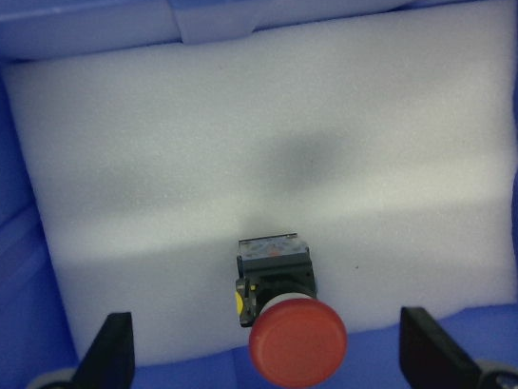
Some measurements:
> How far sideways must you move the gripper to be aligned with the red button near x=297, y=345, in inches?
Right by 0.5 inches
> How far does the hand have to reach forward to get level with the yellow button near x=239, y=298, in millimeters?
Approximately 42 millimeters
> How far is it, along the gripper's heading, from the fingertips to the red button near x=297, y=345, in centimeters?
Approximately 0.8 centimeters
